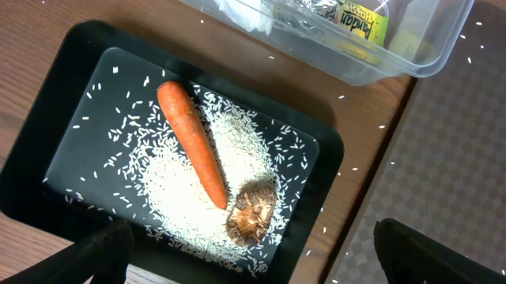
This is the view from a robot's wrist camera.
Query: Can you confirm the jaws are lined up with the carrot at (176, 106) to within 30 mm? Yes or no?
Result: No.
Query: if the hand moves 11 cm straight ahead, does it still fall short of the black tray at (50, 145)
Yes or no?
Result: Yes.
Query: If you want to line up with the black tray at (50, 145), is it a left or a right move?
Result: The black tray at (50, 145)? left.
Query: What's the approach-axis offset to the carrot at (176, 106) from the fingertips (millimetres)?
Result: I'd say 158 mm.
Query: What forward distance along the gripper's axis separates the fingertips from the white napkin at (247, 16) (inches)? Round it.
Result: About 8 in, forward only.
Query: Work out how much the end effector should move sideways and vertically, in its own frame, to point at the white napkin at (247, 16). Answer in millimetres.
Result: It's 7 mm left and 73 mm up in the gripper's frame.
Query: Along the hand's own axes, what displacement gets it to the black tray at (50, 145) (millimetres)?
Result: Using the gripper's own axes, the move from the fingertips to the black tray at (50, 145) is 199 mm left, 39 mm down and 150 mm forward.
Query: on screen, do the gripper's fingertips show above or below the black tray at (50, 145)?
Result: In the camera image, the gripper's fingertips are below the black tray at (50, 145).
